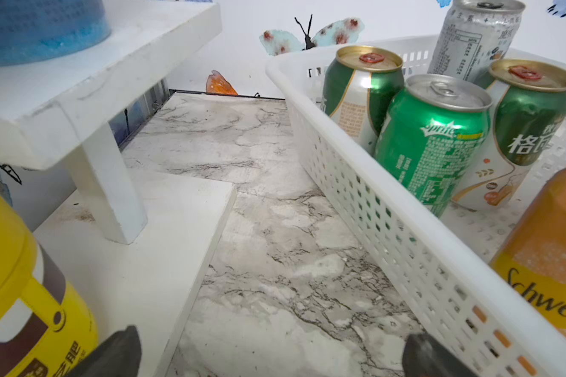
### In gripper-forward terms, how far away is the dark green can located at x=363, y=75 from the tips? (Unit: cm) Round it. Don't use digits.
Seventeen centimetres

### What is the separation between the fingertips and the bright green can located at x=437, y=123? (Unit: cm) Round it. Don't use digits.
Sixteen centimetres

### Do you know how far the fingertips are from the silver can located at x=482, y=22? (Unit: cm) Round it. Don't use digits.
Twenty-eight centimetres

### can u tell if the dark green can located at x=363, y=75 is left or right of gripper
Right

